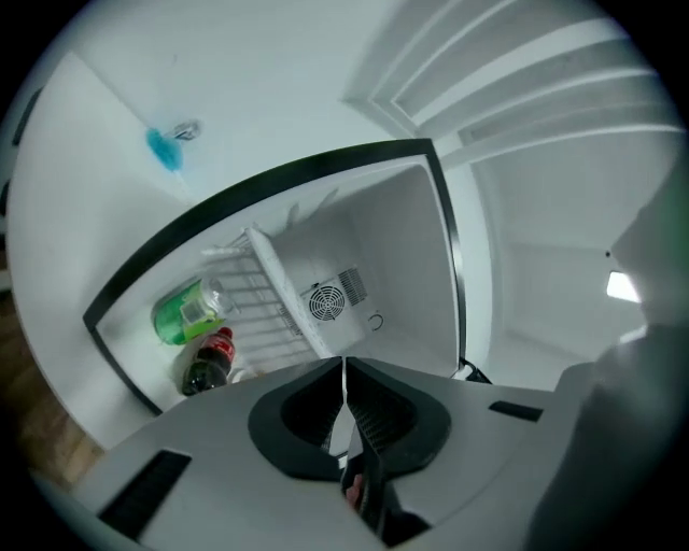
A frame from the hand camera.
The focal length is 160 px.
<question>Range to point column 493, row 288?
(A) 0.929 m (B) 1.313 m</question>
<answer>B</answer>
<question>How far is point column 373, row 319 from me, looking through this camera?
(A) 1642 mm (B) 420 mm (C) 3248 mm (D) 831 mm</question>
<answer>B</answer>
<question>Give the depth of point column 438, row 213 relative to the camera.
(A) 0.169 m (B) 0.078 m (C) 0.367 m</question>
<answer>A</answer>
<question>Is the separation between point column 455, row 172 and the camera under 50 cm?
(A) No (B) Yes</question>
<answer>A</answer>
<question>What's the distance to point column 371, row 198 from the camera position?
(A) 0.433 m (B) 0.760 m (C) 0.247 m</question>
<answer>C</answer>
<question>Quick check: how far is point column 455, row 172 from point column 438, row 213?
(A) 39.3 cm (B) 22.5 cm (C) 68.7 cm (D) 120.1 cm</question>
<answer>D</answer>
